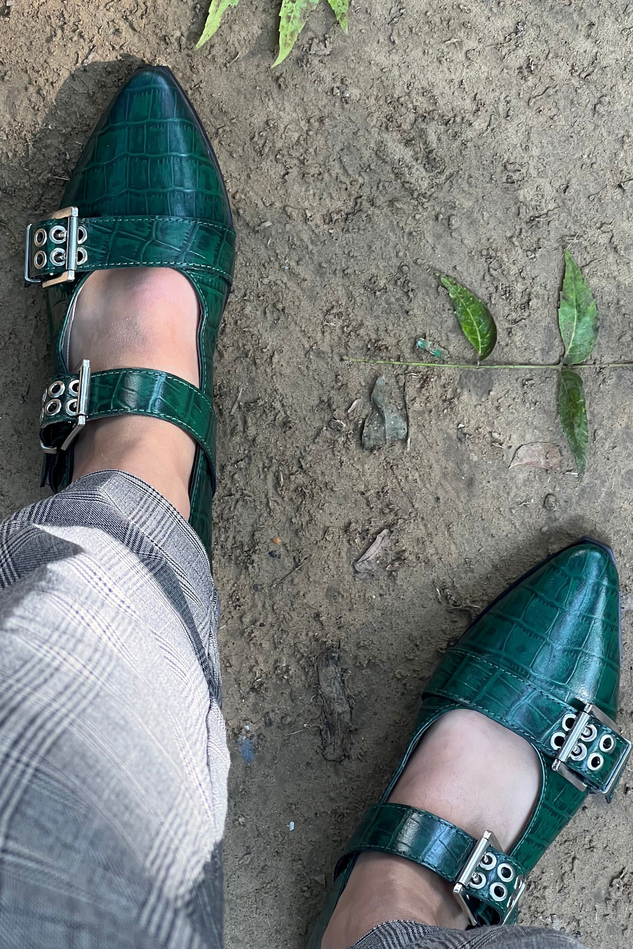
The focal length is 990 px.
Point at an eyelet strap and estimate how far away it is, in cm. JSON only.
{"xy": [123, 245], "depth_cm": 47.2}
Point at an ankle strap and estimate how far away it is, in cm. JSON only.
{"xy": [445, 859], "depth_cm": 44.1}
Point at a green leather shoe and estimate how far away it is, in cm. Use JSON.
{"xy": [139, 226], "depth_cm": 47.2}
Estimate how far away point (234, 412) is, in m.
0.493
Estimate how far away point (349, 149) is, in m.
0.482
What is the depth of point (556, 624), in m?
0.471
